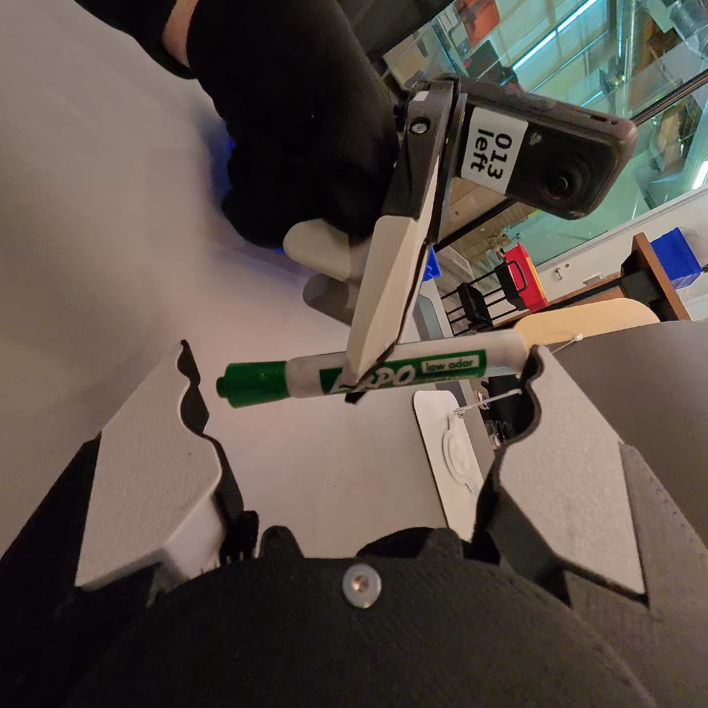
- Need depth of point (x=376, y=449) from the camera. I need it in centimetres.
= 38.2
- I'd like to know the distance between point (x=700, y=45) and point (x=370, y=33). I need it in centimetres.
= 349.6
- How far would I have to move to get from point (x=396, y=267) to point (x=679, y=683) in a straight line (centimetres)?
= 11.3
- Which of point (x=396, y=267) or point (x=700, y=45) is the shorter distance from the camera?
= point (x=396, y=267)
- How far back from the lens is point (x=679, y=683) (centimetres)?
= 4.1
